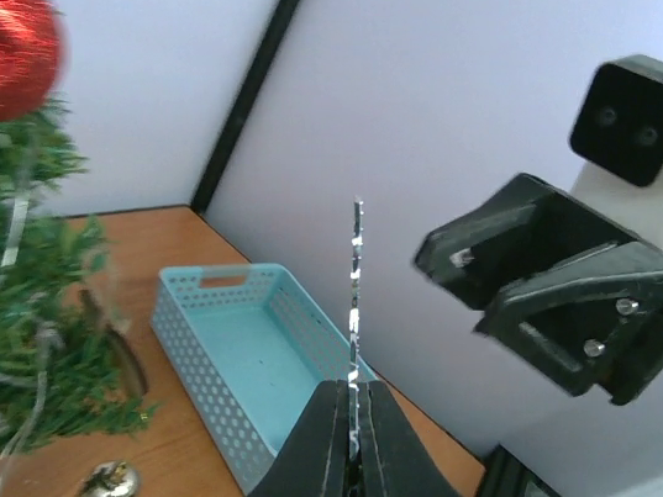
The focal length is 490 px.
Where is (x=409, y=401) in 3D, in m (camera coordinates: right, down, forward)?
(0.126, 0.246, 0.780)

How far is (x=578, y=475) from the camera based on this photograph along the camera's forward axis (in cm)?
73.2

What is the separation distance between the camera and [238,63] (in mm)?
861

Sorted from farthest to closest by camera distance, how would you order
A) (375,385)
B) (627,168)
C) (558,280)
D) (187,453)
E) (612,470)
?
(612,470) → (187,453) → (627,168) → (558,280) → (375,385)

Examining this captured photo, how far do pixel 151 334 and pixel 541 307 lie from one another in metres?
0.57

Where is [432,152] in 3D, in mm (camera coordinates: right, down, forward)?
(163, -155, 768)

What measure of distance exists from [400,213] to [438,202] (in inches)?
2.72

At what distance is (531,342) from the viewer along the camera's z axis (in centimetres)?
17.1

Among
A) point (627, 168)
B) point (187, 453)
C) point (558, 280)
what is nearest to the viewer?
point (558, 280)

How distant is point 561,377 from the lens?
18.6 cm

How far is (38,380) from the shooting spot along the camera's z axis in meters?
0.24

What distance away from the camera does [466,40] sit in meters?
0.71

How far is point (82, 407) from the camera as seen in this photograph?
0.29 metres

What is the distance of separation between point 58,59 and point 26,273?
0.11 m

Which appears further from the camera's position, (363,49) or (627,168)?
(363,49)

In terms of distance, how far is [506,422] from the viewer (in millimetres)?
775

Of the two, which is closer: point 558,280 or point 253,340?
point 558,280

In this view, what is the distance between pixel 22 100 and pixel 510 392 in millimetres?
777

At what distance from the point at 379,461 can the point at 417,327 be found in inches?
30.79

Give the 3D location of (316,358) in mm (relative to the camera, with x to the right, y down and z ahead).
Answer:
(-21, 159, 705)

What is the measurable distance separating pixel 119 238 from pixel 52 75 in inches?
26.72

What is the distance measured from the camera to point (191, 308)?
68.4 centimetres

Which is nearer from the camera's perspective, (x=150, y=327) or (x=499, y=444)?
(x=150, y=327)
